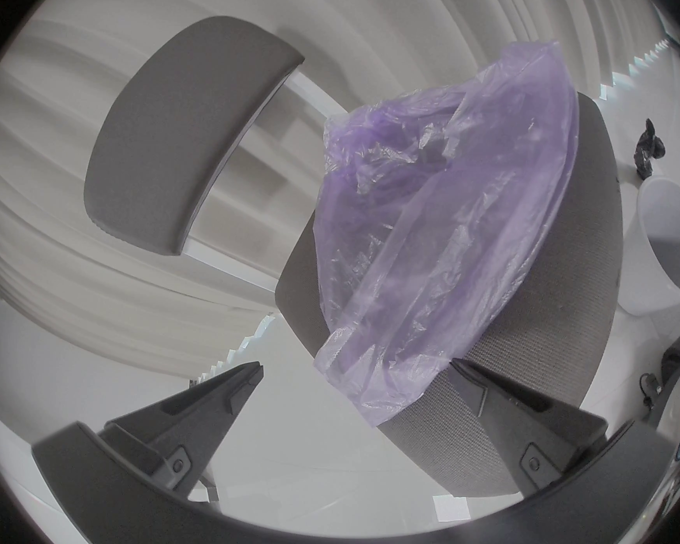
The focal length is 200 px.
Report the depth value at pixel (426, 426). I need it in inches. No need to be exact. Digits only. 4
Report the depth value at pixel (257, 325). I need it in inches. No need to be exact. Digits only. 48
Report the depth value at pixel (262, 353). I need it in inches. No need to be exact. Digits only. 45
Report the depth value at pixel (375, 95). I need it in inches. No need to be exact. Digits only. 14
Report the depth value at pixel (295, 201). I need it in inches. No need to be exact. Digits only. 22
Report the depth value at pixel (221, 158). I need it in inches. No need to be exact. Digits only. 9
